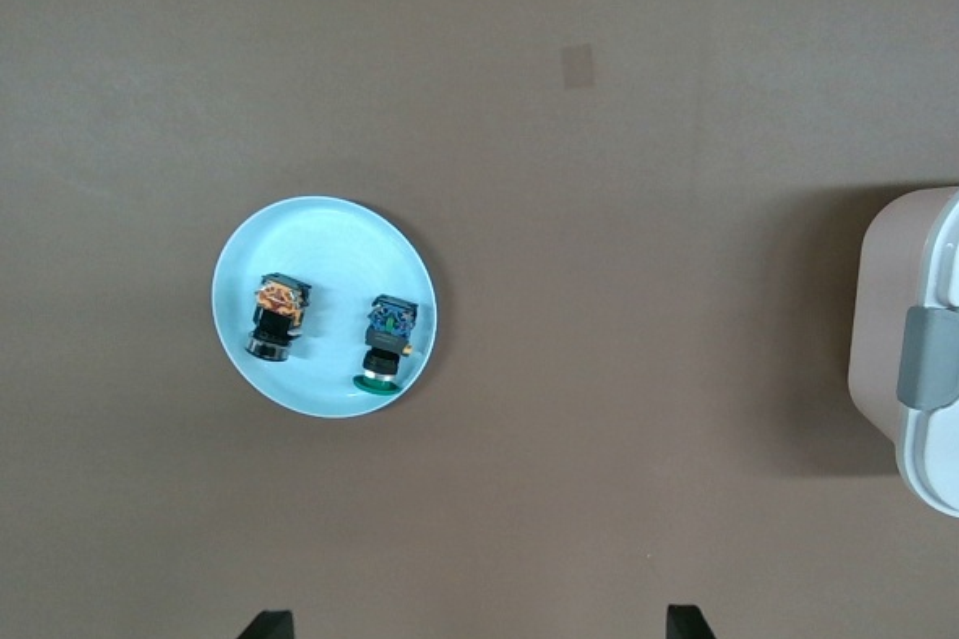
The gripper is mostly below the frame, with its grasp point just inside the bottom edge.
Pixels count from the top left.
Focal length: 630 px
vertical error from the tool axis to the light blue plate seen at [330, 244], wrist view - up 144 millimetres
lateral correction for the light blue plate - left
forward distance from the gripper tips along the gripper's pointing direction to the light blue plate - 365 millimetres
